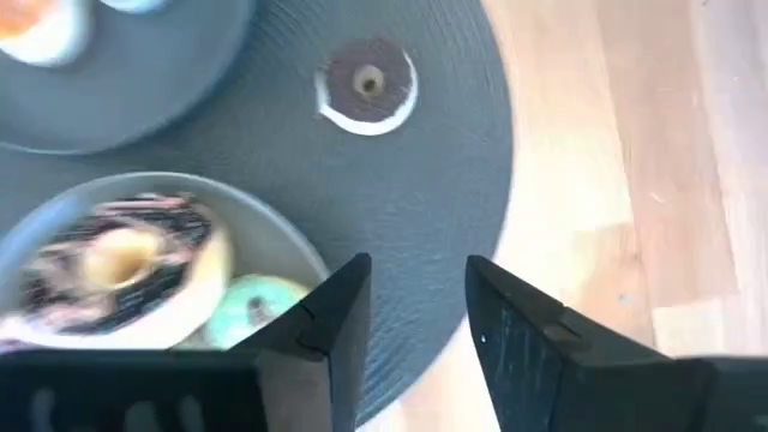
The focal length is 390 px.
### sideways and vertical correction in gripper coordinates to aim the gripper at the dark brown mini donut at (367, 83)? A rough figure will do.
left: 2 centimetres; up: 5 centimetres

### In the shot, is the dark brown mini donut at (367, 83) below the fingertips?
no

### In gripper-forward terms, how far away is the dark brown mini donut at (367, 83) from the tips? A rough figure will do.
12 centimetres

